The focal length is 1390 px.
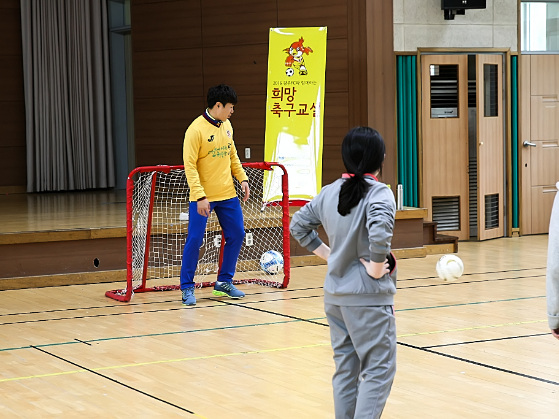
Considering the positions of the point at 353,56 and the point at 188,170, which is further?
the point at 353,56

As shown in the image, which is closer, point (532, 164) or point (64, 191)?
point (532, 164)

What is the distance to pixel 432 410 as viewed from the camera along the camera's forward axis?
5.80 metres

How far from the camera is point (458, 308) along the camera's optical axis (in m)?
9.78

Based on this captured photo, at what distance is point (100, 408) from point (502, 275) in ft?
22.4

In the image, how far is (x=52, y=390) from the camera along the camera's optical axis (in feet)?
21.4

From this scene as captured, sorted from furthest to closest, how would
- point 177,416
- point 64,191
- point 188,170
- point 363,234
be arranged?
1. point 64,191
2. point 188,170
3. point 177,416
4. point 363,234

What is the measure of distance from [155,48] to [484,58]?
16.3ft

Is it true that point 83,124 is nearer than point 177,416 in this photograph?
No

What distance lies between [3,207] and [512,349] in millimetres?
10790

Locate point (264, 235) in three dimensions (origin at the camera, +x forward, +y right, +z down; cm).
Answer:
(1342, -14, 25)

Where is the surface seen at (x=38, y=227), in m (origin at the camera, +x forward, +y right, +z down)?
(12.47, -2.16, 0.17)

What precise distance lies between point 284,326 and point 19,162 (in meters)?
14.3

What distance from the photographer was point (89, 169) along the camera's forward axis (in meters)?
23.0

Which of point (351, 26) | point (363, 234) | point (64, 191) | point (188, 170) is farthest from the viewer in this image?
point (64, 191)

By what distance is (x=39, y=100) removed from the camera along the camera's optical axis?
2215 cm

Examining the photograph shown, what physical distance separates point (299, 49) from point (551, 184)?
15.6 ft

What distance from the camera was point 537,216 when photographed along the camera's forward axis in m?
17.1

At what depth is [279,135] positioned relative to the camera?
13.9 meters

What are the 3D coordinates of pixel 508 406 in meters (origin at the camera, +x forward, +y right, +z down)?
(5.86, 0.97, 0.83)

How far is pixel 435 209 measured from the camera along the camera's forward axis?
53.5 ft

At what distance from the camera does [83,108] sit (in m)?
22.8

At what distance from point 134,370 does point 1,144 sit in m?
15.6
